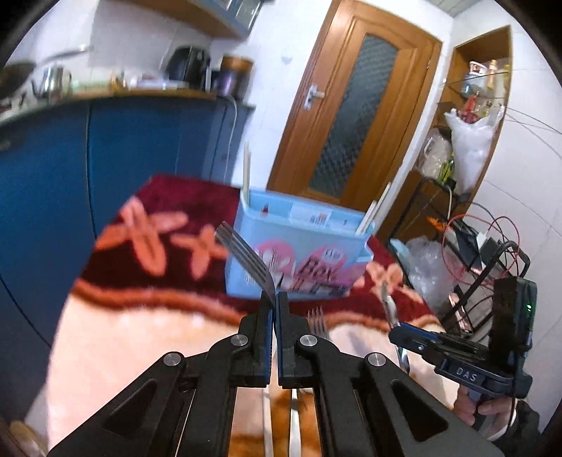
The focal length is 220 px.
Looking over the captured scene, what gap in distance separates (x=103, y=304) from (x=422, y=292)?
2.121 ft

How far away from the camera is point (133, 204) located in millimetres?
326

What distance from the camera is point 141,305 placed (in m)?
0.196

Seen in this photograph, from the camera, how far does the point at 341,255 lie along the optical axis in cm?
25.1

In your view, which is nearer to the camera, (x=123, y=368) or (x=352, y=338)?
(x=123, y=368)

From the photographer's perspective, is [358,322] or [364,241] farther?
[358,322]

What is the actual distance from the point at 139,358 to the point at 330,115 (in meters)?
1.506

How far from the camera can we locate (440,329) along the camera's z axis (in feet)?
0.988

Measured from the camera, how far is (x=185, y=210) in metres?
0.365

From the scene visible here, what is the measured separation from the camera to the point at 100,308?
6.68 inches

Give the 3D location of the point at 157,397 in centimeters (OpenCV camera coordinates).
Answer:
(-3.8, 5.0, 4.8)

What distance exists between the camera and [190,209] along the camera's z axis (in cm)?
37.4

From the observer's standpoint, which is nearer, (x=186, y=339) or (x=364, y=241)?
(x=186, y=339)

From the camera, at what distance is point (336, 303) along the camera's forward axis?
0.970ft

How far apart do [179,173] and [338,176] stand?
1.064 m

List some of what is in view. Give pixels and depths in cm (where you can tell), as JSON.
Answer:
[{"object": "fork", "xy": [246, 257]}, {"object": "box", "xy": [299, 246], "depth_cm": 22.8}]

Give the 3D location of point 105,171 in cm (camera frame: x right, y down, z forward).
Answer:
(-52.4, -21.2, 48.6)

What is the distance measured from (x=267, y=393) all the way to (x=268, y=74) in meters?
1.687
